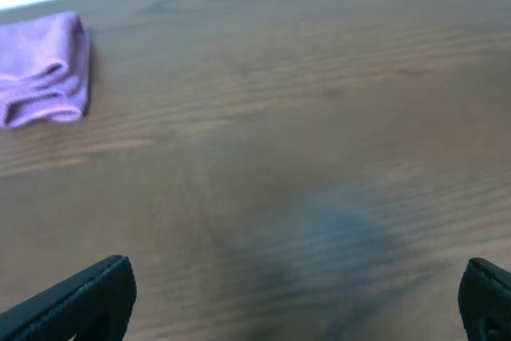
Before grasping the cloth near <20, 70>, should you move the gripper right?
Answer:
no
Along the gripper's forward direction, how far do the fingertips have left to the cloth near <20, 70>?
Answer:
Roughly 0.267 meters.
